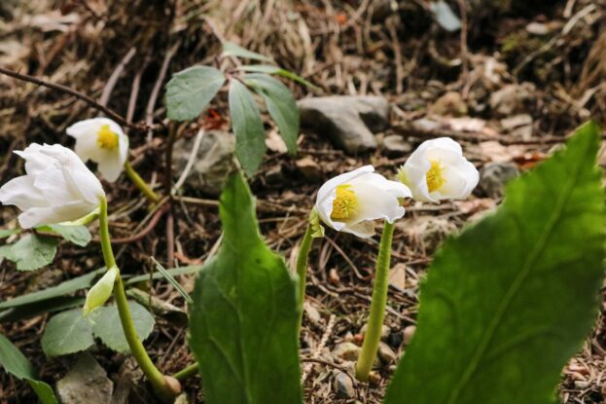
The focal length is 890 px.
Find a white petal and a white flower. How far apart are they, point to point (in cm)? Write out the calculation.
White petal: pixel (374, 204), depth ≈ 49.7 cm
White flower: pixel (360, 201), depth ≈ 50.5 cm
Difference across the image ≈ 0.8 cm
Depth difference = 50.5 − 49.7 = 0.8 cm
Straight-line distance = √(difference across the image² + depth difference²) = √(0.8² + 0.8²) = 1.1 cm
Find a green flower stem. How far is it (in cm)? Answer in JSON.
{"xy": [126, 318], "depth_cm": 51.7}
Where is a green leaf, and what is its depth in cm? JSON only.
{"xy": [246, 128], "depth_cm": 64.4}
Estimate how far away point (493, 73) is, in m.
0.941
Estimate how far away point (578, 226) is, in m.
0.394
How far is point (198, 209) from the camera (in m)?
0.747
